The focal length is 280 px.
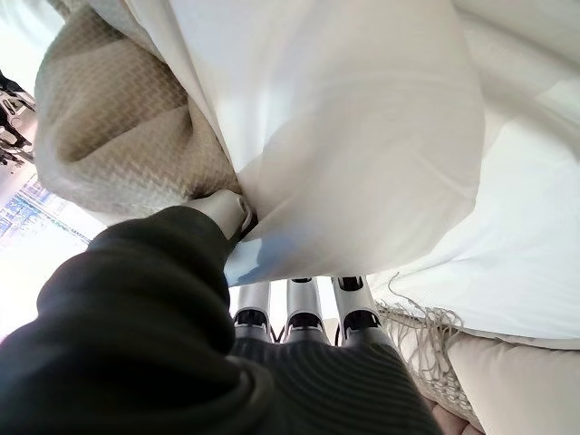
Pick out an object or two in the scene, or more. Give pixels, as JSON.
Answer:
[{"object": "beige woven blanket", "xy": [110, 127]}, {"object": "sheet", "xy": [344, 136]}]

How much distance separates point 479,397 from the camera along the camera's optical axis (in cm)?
70.6

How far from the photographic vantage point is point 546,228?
308 millimetres

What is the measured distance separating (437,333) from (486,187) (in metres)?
0.701

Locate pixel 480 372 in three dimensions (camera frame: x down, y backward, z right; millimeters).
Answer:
(409, -685, 492)

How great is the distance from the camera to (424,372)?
90.6 centimetres

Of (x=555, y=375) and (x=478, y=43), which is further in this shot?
(x=555, y=375)

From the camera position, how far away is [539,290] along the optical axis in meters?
0.405

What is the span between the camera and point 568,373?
1.578 feet

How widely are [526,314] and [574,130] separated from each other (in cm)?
37.3

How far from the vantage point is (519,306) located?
47.6 cm

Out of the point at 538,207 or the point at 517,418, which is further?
the point at 517,418

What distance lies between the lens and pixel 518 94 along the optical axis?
0.858 feet

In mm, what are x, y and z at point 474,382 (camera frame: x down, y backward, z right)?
(452, -716, 498)

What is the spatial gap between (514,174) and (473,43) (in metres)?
0.130

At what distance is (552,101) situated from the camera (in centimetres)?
25.8

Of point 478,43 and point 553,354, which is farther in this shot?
point 553,354

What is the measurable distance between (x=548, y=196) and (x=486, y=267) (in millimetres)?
193
